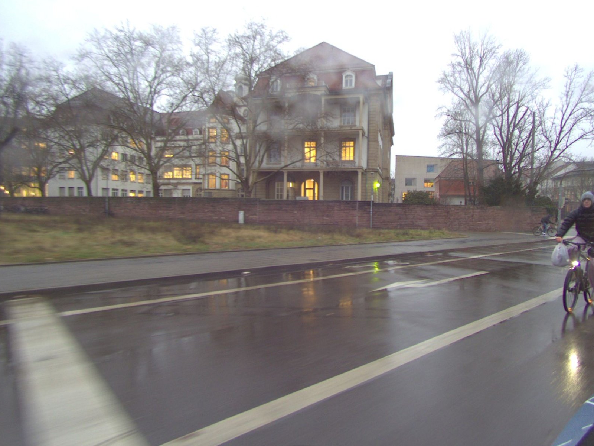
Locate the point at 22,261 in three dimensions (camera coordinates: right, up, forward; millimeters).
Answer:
(-6824, -918, 9280)

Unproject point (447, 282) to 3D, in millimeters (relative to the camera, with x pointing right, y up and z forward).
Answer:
(3437, -1305, 8386)

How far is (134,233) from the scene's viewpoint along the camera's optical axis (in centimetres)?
1495

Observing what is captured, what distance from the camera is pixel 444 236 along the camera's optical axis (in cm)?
2178

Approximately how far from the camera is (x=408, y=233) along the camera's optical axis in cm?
2219

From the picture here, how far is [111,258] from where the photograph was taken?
10.4 meters

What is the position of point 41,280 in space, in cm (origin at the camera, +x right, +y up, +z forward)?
(-511, -111, 748)

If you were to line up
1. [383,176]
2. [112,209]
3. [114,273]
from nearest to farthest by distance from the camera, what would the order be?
[114,273], [112,209], [383,176]

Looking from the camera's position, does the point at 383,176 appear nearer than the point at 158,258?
No

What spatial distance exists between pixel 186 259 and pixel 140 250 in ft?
5.27

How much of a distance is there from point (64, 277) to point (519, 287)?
9.61 metres

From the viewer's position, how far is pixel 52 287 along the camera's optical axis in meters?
7.09

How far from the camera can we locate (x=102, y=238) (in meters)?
12.4

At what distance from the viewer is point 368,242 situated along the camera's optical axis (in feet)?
55.6

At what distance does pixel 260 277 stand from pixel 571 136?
121 feet

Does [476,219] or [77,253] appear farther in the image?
[476,219]

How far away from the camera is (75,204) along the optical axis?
4409 centimetres

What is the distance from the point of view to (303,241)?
1573 centimetres

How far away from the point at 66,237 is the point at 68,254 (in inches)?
112

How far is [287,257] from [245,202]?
77.1 feet

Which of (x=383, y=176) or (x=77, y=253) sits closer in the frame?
(x=77, y=253)

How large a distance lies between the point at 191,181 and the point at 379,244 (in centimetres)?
6556

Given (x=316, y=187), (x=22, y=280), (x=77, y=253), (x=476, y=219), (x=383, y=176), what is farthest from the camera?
(x=383, y=176)
